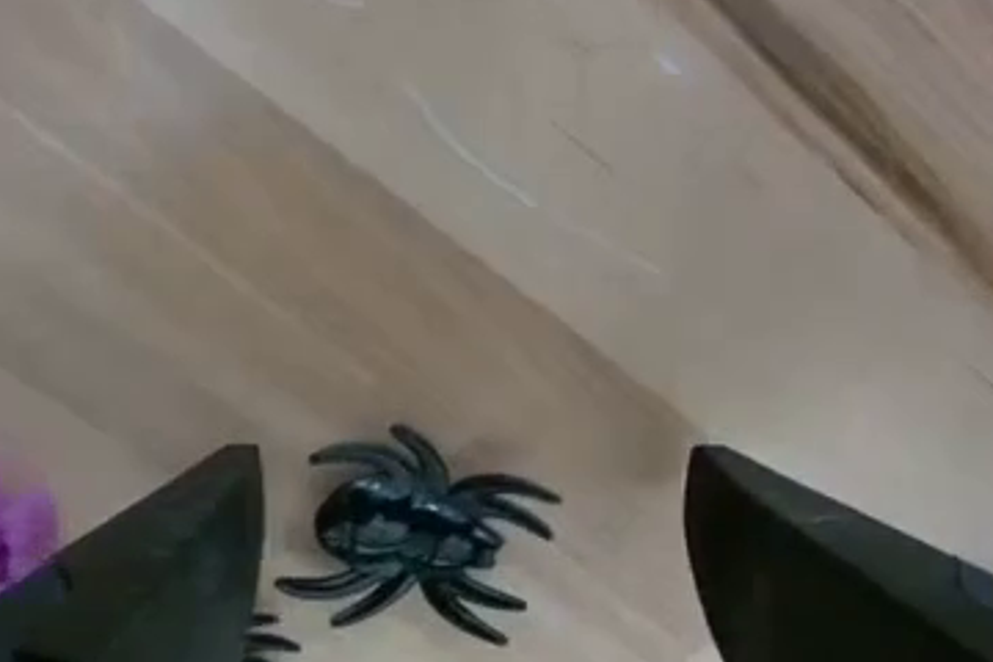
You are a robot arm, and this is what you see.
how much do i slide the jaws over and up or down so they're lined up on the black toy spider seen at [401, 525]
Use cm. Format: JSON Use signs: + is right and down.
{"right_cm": -1.2, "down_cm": 0.4}
